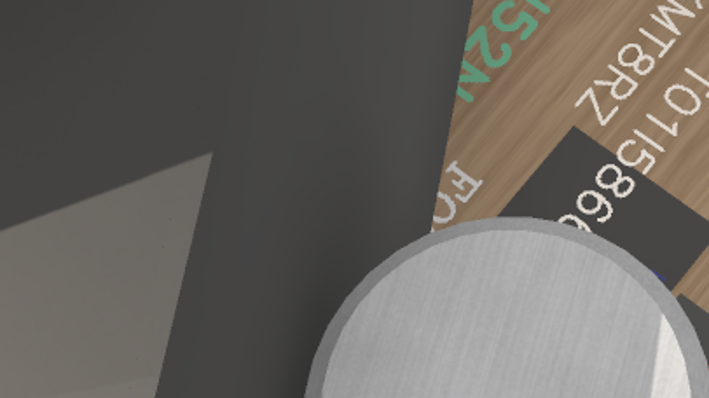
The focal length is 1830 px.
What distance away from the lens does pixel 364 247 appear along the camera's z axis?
38.5 centimetres

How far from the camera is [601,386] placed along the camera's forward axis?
1.060 ft

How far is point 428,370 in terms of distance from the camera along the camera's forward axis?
330 mm

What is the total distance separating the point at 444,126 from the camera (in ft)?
1.500

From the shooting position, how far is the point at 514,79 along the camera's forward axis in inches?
18.37

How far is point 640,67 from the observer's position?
0.462 meters

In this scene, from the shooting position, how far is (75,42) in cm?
28.7

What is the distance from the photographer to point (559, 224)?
0.338 m

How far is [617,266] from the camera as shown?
13.00 inches
